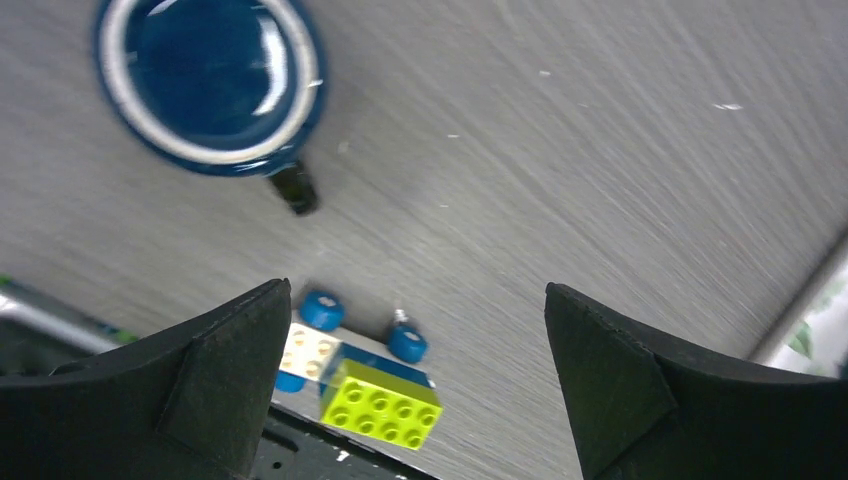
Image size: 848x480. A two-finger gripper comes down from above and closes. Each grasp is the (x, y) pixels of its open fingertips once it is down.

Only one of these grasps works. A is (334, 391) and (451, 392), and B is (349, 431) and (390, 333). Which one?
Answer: B

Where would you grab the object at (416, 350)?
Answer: [[306, 402], [439, 362]]

